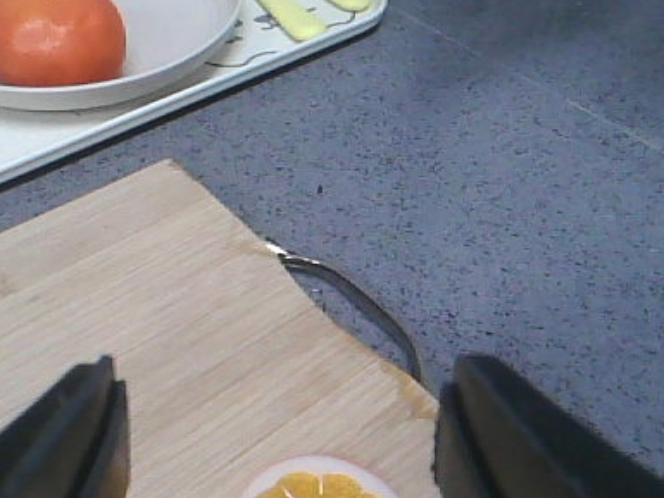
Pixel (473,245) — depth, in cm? That's 38.6 cm.
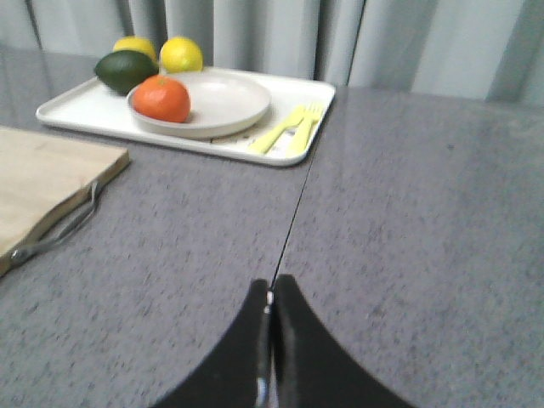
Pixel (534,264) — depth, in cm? That's 36.8 cm.
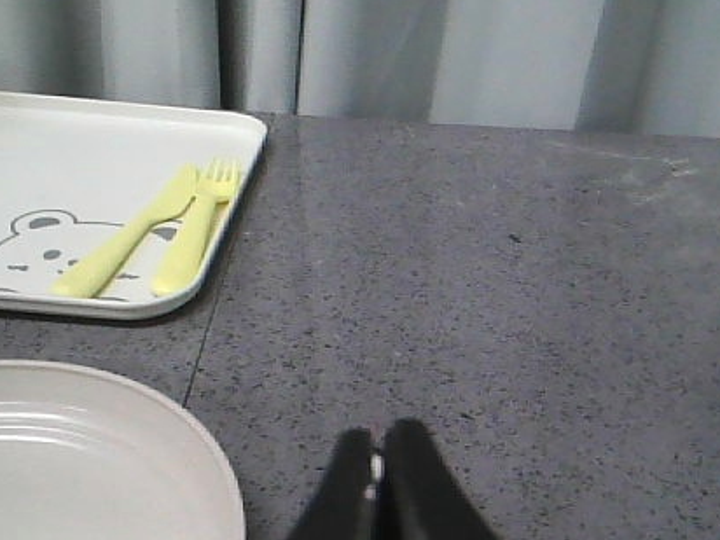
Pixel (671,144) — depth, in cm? That's 67.9 cm.
